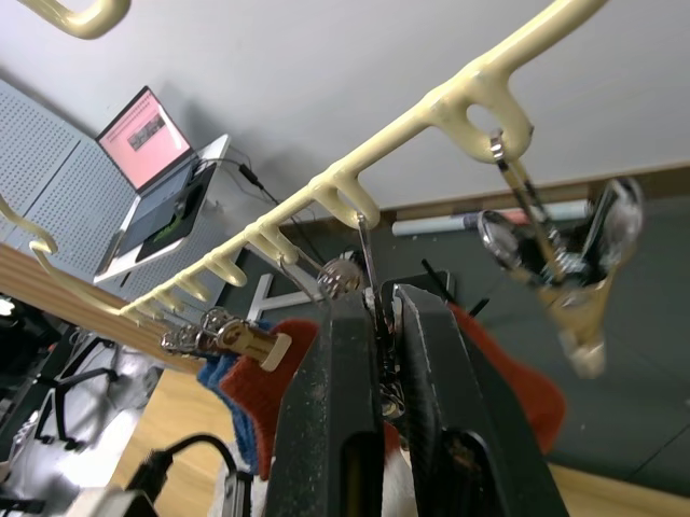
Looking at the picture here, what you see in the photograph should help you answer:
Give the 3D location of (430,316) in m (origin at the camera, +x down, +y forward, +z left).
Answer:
(0.012, 0.081, -0.016)

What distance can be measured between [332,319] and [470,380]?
2.7cm

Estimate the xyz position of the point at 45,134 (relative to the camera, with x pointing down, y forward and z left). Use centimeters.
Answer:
(-40.4, 138.0, 99.4)

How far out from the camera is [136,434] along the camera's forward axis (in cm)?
63.4

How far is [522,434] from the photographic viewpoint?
6.2 cm

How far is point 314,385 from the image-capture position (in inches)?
2.64

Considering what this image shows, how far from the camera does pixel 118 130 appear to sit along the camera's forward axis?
4.156 feet

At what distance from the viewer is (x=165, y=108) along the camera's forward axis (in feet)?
4.148

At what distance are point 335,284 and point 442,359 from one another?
0.055m

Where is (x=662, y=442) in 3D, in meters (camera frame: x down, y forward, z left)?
(0.367, 0.820, -0.624)

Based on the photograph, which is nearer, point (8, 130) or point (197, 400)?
point (197, 400)

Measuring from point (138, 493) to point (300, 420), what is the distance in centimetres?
16.3

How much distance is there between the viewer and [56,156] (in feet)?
4.601

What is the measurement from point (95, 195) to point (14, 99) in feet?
1.185

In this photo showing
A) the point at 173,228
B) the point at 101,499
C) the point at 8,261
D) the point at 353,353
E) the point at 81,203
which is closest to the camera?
the point at 353,353

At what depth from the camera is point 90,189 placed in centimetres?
146.6

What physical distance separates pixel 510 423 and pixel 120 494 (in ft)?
0.608

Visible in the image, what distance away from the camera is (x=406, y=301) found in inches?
3.56

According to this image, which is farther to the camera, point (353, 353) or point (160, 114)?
point (160, 114)

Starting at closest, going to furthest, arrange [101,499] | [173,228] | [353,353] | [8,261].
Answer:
[353,353] < [101,499] < [8,261] < [173,228]

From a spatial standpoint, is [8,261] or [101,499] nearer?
[101,499]

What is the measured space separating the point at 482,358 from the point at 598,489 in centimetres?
25.3

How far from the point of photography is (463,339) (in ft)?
0.248
